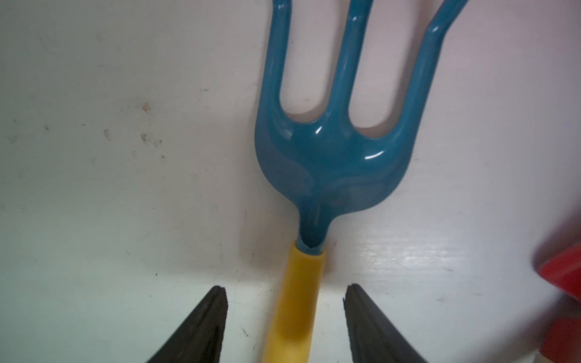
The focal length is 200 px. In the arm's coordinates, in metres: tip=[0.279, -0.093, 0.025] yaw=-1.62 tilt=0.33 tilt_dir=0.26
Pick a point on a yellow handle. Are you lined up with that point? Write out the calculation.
Yellow handle: at (289, 337)
Spot straight below the gripper: (287, 294)
Offset right in the image ≈ 0.002 m
Offset up in the image ≈ -0.016 m
Image right, in the arm's axes = (cos(yaw), sin(yaw)) = (cos(-1.62), sin(-1.62)) = (-0.049, -0.999)
Image up, in the arm's axes = (-sin(yaw), cos(yaw)) = (0.999, -0.049)
Move = offset right × image right + offset up × image up = 0.002 × (-0.049, -0.999) + (-0.016) × (0.999, -0.049) = (-0.016, -0.001) m
Target = tip + move = (0.279, -0.093) + (-0.016, -0.001) = (0.263, -0.094) m
Length of the move = √((-0.016)² + (-0.001)²) = 0.016 m
Lined up (within 0.02 m)? 0.016 < 0.02, so yes
